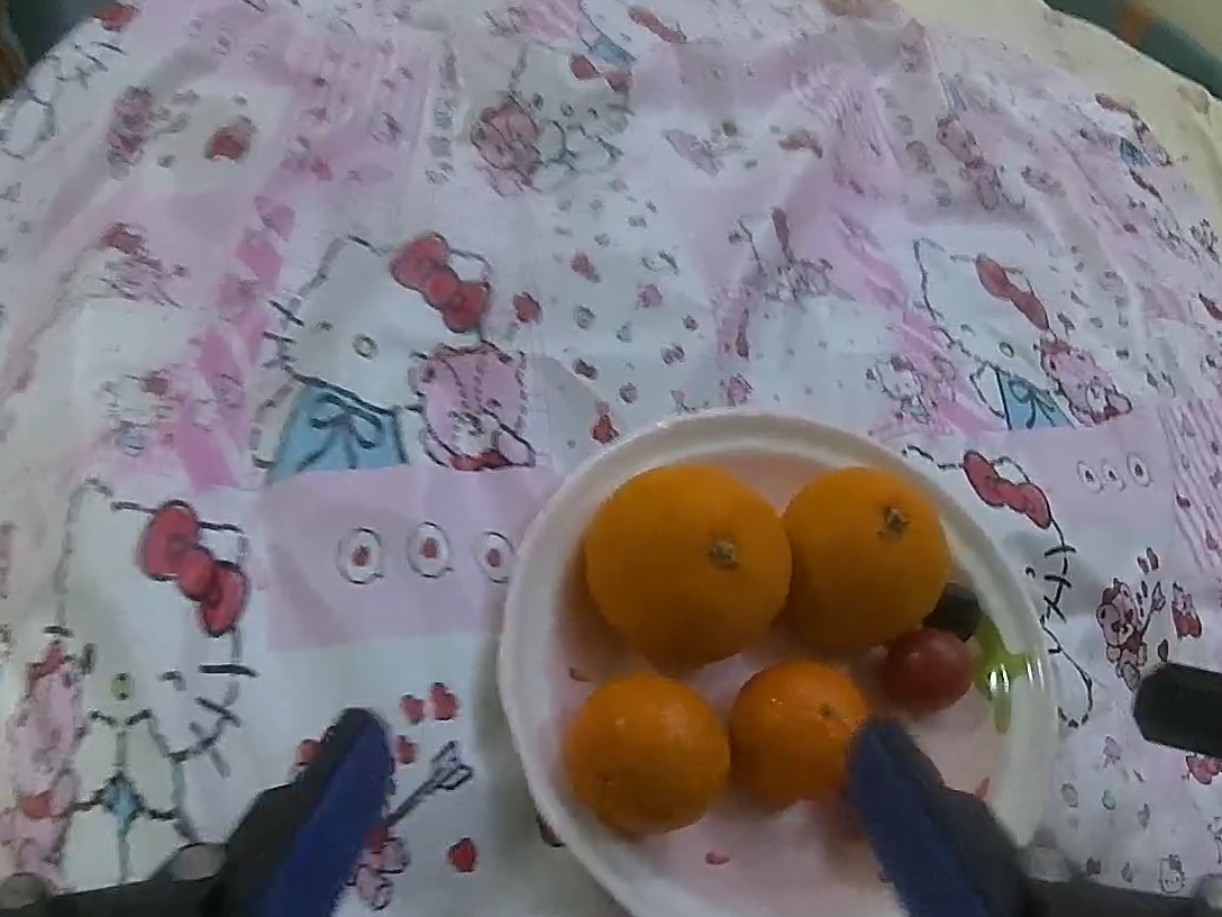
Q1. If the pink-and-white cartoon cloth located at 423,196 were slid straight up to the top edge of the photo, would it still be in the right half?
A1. no

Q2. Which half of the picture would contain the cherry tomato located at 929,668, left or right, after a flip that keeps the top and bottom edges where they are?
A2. left

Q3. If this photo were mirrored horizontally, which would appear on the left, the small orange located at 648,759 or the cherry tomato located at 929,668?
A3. the cherry tomato

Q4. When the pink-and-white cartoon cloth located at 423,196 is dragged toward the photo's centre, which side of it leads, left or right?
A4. right

